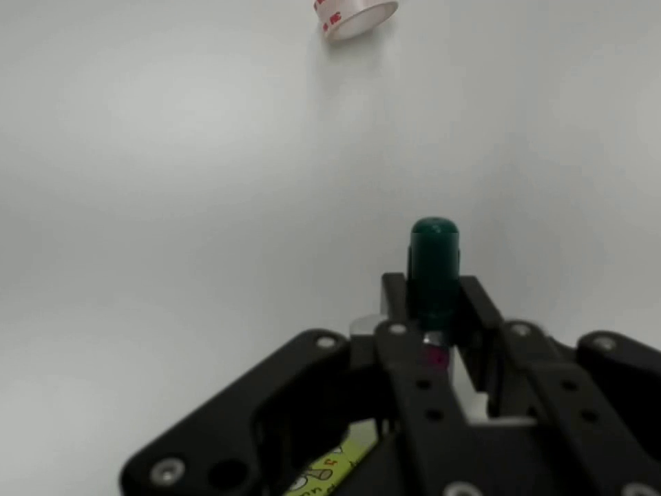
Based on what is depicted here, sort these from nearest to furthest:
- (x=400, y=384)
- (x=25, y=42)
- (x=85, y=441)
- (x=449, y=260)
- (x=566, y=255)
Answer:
(x=400, y=384), (x=449, y=260), (x=25, y=42), (x=85, y=441), (x=566, y=255)

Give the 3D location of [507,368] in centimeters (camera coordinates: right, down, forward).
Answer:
(4.2, 2.8, 11.8)

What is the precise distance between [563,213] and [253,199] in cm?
20.4

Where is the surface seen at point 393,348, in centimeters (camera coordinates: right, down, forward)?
(1.5, 2.4, 12.0)

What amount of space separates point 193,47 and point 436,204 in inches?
6.89

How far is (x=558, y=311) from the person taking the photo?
340mm

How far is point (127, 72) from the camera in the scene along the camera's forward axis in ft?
0.970

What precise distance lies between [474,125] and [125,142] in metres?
0.214

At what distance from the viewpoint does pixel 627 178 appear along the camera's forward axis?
0.338 metres

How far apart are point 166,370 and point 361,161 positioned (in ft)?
0.578

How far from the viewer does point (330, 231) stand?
317 millimetres

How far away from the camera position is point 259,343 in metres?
0.317

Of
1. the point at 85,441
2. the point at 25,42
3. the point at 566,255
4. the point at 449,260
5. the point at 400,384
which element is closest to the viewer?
the point at 400,384

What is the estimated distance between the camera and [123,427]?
0.311m

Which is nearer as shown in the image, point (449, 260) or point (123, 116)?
point (449, 260)

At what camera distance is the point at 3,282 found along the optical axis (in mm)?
297

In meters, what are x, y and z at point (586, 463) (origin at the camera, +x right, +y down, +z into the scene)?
(0.038, 0.032, 0.075)

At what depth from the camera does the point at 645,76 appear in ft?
1.094

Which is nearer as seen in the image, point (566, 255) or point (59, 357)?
point (59, 357)

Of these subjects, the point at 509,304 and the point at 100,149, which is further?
the point at 509,304

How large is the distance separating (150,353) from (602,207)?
0.309 metres

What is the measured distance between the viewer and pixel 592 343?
11.9 cm

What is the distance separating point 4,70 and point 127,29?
7.1 centimetres
